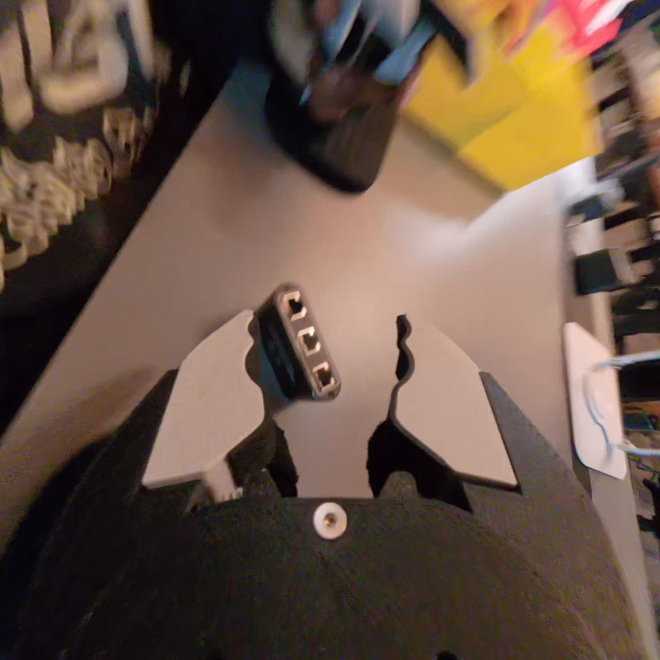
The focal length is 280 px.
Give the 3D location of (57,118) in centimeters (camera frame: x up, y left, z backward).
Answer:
(12.8, 16.4, -16.7)

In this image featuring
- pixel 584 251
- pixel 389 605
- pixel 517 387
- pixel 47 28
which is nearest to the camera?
pixel 389 605

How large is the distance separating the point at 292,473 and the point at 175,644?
0.565 feet

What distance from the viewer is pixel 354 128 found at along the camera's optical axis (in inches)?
10.97

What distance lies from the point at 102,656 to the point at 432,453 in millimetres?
63

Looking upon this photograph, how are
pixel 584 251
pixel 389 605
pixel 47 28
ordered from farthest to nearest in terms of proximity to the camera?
1. pixel 584 251
2. pixel 47 28
3. pixel 389 605

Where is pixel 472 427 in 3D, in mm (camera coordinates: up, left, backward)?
(-25, -37, -72)

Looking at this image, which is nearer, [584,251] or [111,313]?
[111,313]

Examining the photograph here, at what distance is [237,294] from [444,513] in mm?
190

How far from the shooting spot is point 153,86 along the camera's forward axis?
21.4cm

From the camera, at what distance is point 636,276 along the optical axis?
2675mm

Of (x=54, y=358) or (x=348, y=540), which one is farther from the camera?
(x=54, y=358)

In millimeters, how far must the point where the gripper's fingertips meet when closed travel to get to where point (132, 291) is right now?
128

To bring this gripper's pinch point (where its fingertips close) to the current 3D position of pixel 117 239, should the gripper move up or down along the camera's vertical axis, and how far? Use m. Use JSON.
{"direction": "up", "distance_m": 0.051}

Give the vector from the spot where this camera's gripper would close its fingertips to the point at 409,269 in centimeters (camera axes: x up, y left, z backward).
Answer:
(5.9, -8.8, -16.1)

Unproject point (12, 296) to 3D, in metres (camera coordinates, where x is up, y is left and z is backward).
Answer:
(0.019, 0.176, -0.153)

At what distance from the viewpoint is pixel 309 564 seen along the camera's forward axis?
4.5cm

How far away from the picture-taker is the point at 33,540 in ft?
0.397

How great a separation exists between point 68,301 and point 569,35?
1.025m

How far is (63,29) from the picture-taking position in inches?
6.13

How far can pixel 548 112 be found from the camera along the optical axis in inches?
12.93

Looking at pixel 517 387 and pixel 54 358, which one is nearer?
pixel 54 358

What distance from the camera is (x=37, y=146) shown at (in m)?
0.159

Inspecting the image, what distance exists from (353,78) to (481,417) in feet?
0.717

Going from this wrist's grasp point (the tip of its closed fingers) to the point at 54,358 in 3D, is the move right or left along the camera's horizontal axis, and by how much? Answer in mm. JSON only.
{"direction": "left", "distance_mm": 148}

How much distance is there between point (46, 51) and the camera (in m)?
0.150

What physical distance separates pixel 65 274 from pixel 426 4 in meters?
0.258
